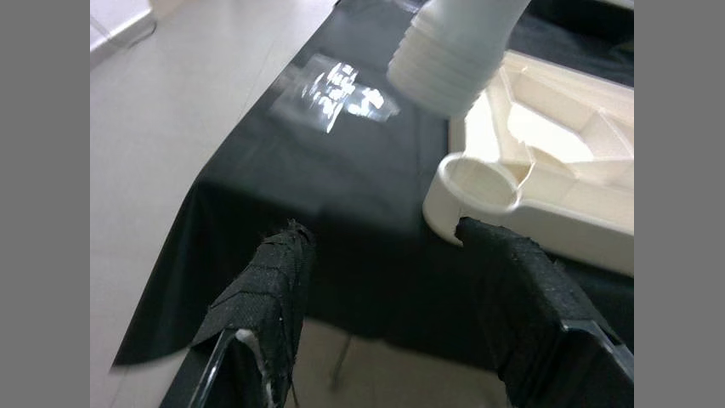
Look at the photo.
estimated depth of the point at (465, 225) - 99 mm
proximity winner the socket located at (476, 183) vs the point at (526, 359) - The point at (526, 359)
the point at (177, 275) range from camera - 314 mm
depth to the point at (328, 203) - 303 mm
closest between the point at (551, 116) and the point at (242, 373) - The point at (242, 373)
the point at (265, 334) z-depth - 63 mm
